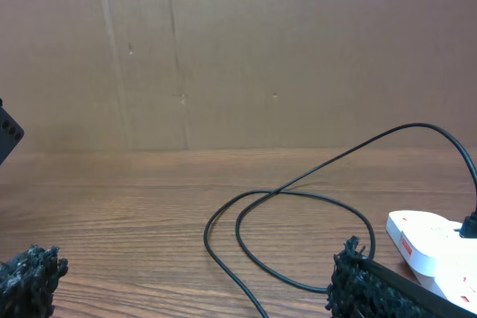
For alignment with the connector seen at 472,226, the direction of travel is right.
The connector seen at 472,226 lies at roughly 0.256 m from the camera.
